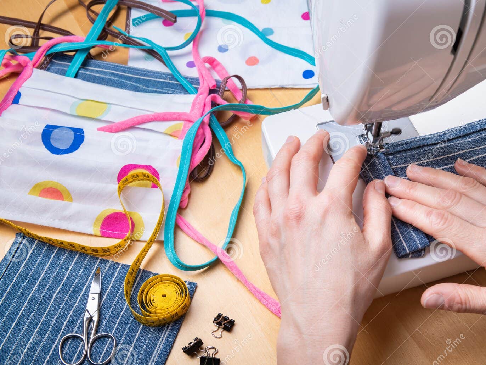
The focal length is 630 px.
How far are the spot at pixel 335,259 and the small scissors at 86,322 from each other?

about 0.24 metres

The spot at pixel 335,259 and the spot at pixel 10,219: which of them is farther from the lens?

the spot at pixel 10,219

Length of the straight line joining the spot at pixel 10,219 and the spot at pixel 277,230?

about 0.29 metres

What depth would a depth sensor at the camera report for the spot at pixel 461,60?

about 0.51 metres

Has the small scissors got more than 0.83 metres of space between it and the camera? (Y/N)

N

